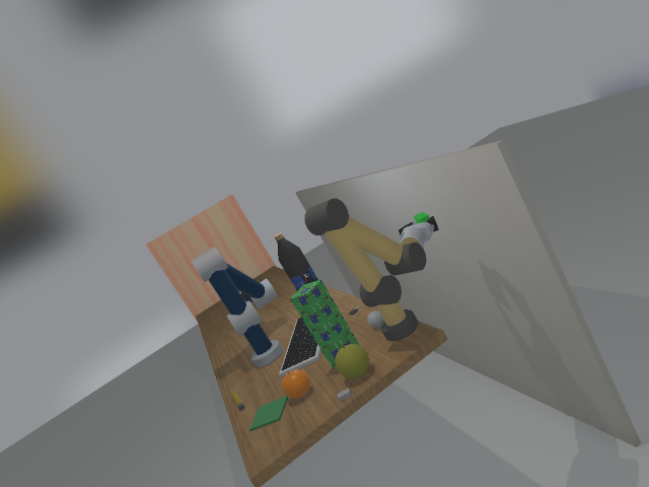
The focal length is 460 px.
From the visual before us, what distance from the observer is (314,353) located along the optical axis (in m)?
1.31

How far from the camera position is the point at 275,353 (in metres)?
1.46

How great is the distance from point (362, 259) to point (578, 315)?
61.3cm

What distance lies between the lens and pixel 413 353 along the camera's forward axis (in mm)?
1076

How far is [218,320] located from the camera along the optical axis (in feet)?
7.57

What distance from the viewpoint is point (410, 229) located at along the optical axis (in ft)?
4.13

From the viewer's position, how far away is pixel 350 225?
1.09 metres

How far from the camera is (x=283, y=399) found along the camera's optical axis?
1.19 metres

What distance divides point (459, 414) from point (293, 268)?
0.89 m

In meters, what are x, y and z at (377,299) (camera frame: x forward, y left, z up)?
(1.145, -0.132, -0.140)

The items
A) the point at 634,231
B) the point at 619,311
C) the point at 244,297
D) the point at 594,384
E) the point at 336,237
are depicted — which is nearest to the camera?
the point at 336,237

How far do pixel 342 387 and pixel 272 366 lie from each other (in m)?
0.39

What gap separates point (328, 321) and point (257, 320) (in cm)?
37.7

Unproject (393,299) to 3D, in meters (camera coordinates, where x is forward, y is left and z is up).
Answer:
(1.145, -0.173, -0.140)

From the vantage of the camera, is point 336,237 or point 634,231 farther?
point 634,231

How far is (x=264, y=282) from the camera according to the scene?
1657 millimetres

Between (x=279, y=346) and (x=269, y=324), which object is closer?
(x=279, y=346)
